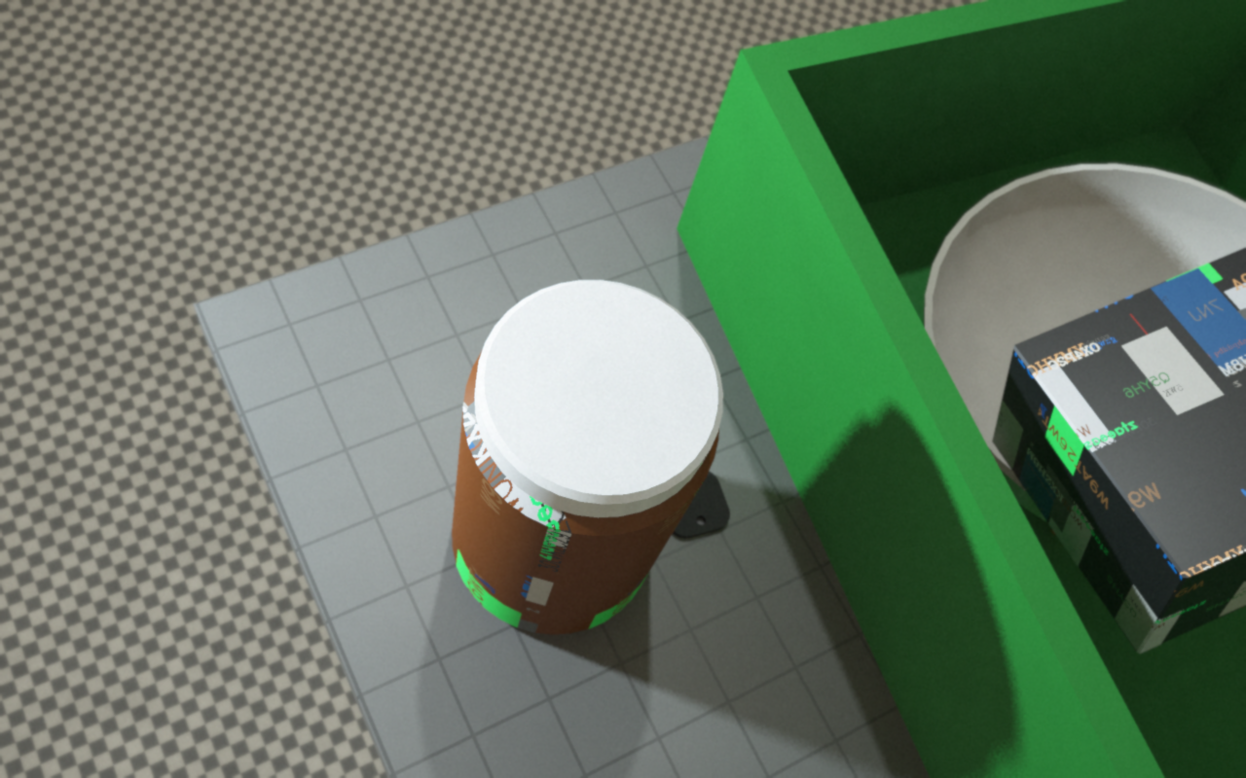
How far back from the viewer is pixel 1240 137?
589mm

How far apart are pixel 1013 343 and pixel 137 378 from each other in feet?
3.786

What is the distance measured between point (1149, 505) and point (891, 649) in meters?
0.127

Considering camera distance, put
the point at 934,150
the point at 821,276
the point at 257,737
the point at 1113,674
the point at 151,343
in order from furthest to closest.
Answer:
the point at 151,343, the point at 257,737, the point at 934,150, the point at 1113,674, the point at 821,276

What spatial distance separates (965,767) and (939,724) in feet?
0.056

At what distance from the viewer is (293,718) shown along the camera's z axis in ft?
4.154

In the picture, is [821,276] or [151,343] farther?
[151,343]

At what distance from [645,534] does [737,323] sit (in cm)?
17.4

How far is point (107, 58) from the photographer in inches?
62.86

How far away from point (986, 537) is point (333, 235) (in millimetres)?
1284

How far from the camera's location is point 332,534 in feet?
1.500

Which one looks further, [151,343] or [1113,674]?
[151,343]

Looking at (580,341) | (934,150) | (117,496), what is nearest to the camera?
(580,341)

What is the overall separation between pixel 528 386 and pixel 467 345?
0.167 m

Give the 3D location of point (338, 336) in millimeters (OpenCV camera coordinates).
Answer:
(-119, -22, 494)

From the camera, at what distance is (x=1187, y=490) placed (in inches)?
14.26

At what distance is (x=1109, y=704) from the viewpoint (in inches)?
13.76

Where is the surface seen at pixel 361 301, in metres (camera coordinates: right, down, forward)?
(-0.111, -0.037, 0.503)

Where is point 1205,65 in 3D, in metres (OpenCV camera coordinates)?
(0.280, -0.156, 0.568)

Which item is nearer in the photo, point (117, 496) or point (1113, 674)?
point (1113, 674)

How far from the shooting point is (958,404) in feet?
1.269

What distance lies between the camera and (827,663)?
0.466m

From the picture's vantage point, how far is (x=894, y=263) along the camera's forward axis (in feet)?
1.815
